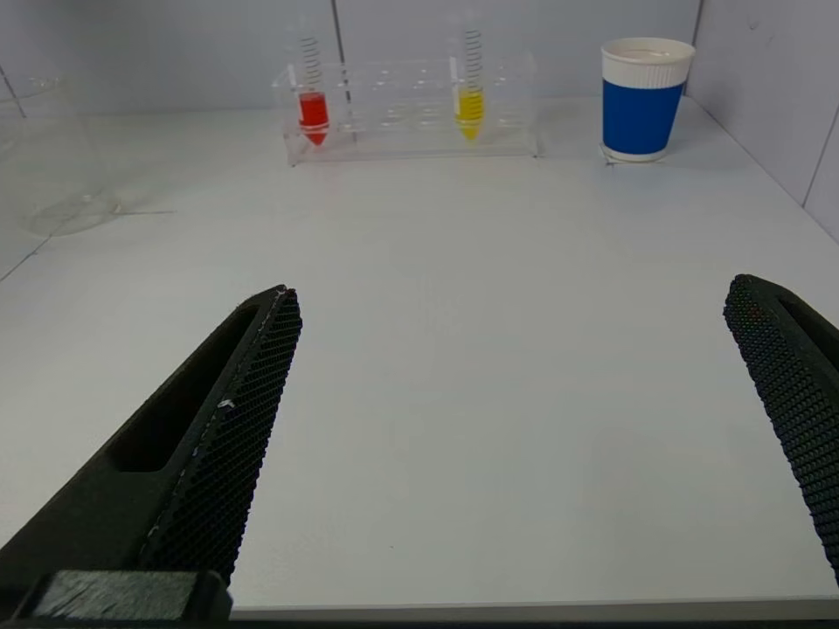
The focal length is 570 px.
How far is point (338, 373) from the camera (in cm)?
31.1
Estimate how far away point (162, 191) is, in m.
0.504
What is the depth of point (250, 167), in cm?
53.9
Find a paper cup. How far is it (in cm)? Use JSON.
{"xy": [645, 62], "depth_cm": 45.4}
